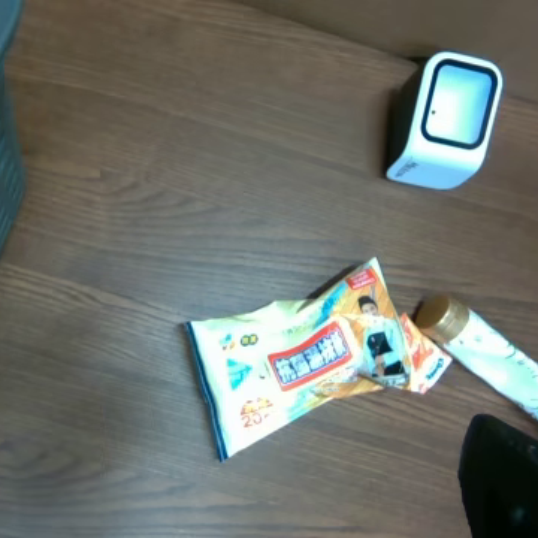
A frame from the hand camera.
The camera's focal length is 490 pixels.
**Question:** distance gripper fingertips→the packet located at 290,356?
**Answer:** 39.3 cm

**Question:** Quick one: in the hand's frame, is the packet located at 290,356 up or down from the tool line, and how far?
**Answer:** 21.2 cm down

